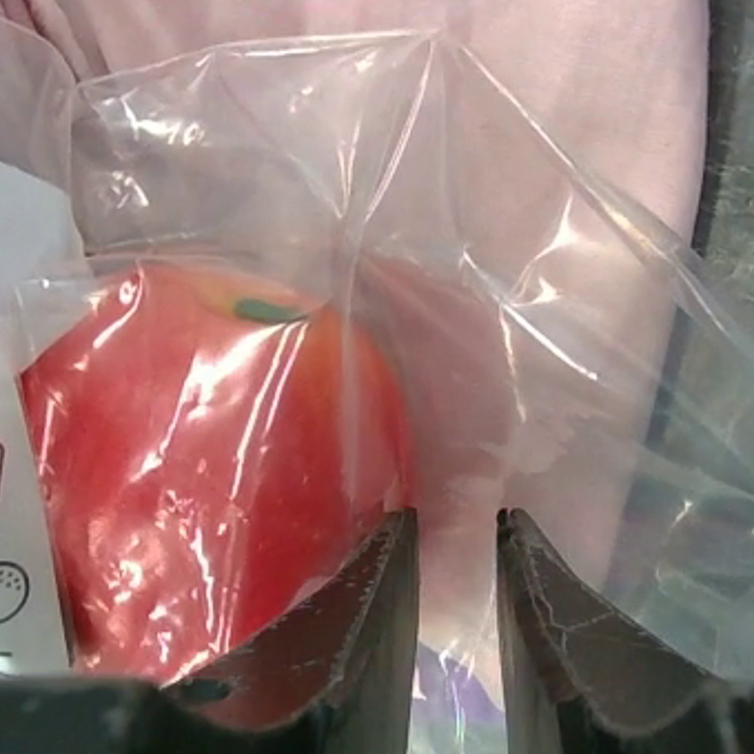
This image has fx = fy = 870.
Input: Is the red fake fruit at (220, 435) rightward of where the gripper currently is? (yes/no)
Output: No.
